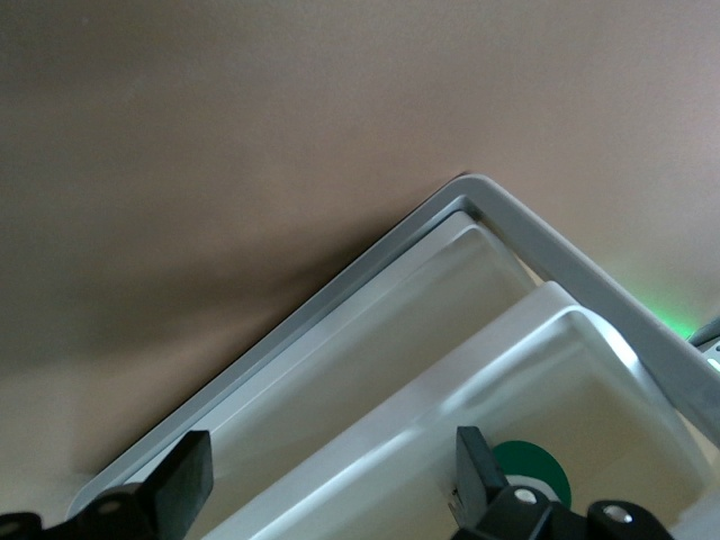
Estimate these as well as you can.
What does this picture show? It shows black gripper fingers over pale, open containers in a grey frame, with a round green object in the nearer container.
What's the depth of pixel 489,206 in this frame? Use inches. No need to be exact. around 8 in
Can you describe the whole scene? Two pale, open containers with rounded corners sit inside a grey frame on a plain brownish surface. A round green object with a white edge is in the nearer container, partly hidden by a black gripper finger. Another black gripper part is at the lower left, and a green glow shows on the surface at the right.
